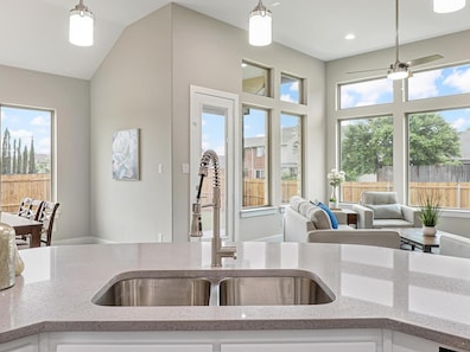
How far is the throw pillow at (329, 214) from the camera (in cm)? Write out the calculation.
Edge pixels: (318, 201), (336, 229)
Actual span ≈ 36.6 cm
Apparent span = sqrt((336 - 318)^2 + (229 - 201)^2) = 33 px
Focal length ≈ 390 px
Depth = focal length * actual span / apparent span = 390 * 36.6 / 33 = 432.5 cm
